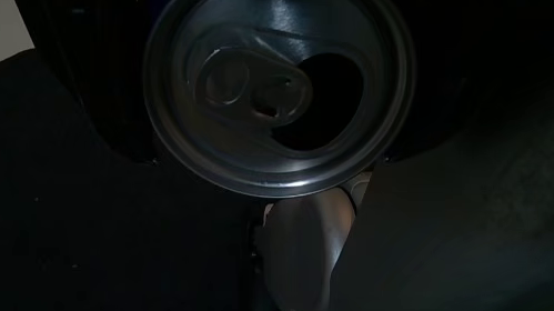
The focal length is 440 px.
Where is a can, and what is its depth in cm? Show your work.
Position in the image: (280, 71)
Edges: (144, 66), (414, 66)
Size in pixels = 414 - 144 = 270 px
Real size: about 4.7 cm
Distance from the camera = focal length * real size / size in pixels = 440 * 4.7 / 270 = 7.7 cm
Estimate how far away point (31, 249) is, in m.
0.572
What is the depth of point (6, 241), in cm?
57.5
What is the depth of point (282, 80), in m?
0.077
